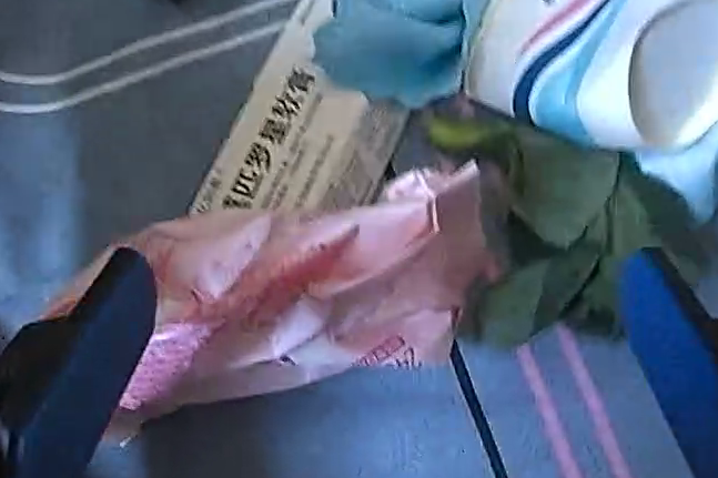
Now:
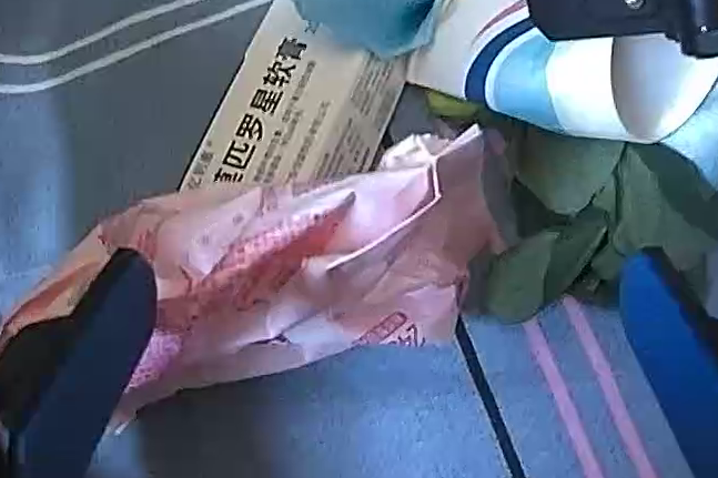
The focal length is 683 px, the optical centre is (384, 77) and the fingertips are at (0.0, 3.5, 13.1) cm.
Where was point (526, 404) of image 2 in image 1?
[516, 424]
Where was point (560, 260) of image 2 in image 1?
[553, 287]
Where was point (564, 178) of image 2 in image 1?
[558, 212]
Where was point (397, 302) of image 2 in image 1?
[396, 326]
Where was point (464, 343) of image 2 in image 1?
[458, 366]
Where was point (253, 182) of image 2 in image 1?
[261, 210]
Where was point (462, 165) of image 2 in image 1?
[460, 199]
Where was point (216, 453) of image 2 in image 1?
[218, 466]
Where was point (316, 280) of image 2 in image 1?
[320, 304]
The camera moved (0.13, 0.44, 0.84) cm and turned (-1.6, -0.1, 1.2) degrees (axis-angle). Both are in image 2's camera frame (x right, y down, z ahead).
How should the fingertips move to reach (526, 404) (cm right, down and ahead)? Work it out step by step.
Same point in image 1: (516, 424)
Lens distortion: too large to triangulate
Estimated depth: about 17.7 cm
Right of the camera: about 4.1 cm
Down from the camera: about 9.4 cm
Offset = (right, down, depth) - fingertips = (4.1, 9.4, 17.7) - (0.0, 3.5, 13.1) = (4.1, 5.9, 4.6) cm
Between the fingers? no
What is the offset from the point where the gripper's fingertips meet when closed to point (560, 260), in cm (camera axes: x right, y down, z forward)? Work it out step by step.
Same point in image 1: (553, 287)
Lens distortion: too large to triangulate
Estimated depth: about 18.5 cm
Right of the camera: about 5.0 cm
Down from the camera: about 5.2 cm
Offset = (right, down, depth) - fingertips = (5.0, 5.2, 18.5) - (0.0, 3.5, 13.1) = (5.0, 1.7, 5.4) cm
Between the fingers? no
